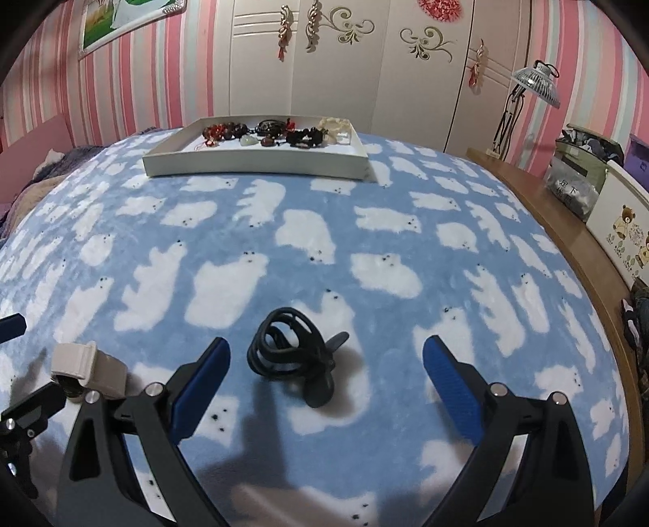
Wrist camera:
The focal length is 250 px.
> I want the one farther from the camera, point x=451, y=279 or point x=181, y=196.
point x=181, y=196
> I'd like the distance from the camera to point x=381, y=251. Answer in millimetres. Digits only.
223
> For my depth test, please say which of point x=203, y=289 and point x=487, y=80 is the farther object.
point x=487, y=80
> Distance of point x=409, y=78 from the lens, in millimetres? Digits only.
871
> Report the depth value at point x=215, y=290. Answer in millimetres. Digits only.
172
> Length of the straight line joining point x=409, y=78 and point x=181, y=196, in millimetres? Digits only.
1152
